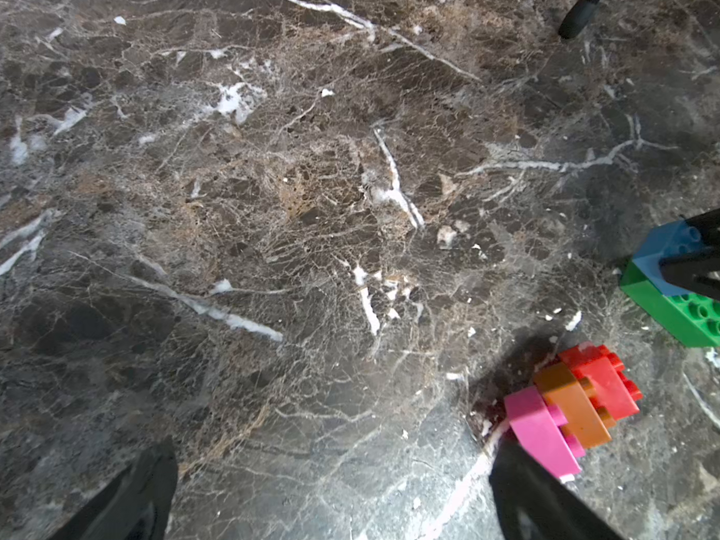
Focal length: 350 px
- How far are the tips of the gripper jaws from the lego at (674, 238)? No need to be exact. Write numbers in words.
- Twenty-six centimetres
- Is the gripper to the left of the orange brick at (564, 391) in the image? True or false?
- True
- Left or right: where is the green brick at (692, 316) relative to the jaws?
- Right
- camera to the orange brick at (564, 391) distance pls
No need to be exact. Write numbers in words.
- Eighteen centimetres
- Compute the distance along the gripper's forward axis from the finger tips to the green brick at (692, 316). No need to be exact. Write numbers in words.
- Thirteen centimetres
